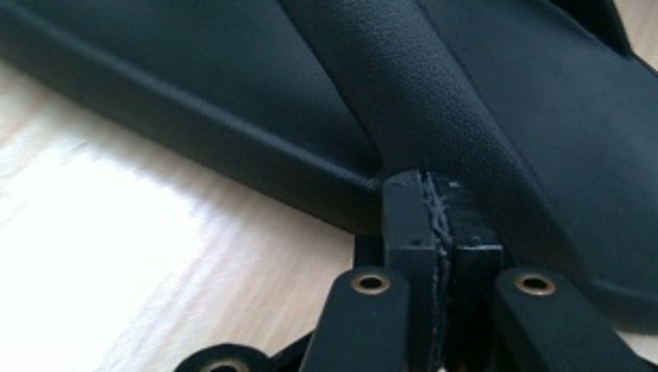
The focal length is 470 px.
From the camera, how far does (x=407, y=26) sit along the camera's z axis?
0.08 meters

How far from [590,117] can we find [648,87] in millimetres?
40

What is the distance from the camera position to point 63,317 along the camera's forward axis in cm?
10.9

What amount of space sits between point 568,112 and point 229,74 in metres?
0.12

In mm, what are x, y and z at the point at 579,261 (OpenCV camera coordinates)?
(57, 17, 100)

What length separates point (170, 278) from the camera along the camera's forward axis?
11.6 centimetres

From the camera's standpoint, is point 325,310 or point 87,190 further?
point 87,190

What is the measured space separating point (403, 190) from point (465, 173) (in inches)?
0.50

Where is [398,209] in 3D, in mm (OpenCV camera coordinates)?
(13, 4, 85)

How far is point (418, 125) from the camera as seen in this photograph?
0.280ft

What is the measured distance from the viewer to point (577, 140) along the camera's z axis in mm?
148

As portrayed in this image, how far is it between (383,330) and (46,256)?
0.09 metres

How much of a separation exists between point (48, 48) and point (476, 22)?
0.425ft

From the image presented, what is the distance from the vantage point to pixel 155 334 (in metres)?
0.11

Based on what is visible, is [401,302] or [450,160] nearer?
[401,302]

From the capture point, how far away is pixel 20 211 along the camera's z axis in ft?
0.38

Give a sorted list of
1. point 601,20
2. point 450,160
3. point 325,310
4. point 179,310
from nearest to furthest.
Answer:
point 325,310, point 450,160, point 179,310, point 601,20

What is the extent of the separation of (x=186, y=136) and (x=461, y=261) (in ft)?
0.20

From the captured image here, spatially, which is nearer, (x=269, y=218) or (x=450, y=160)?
(x=450, y=160)

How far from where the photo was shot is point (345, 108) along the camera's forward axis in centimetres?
10.2

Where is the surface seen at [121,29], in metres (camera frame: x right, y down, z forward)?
(-0.042, -0.032, 0.102)

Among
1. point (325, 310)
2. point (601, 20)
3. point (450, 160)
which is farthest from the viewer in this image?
point (601, 20)

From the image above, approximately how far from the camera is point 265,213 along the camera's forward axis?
0.418 feet
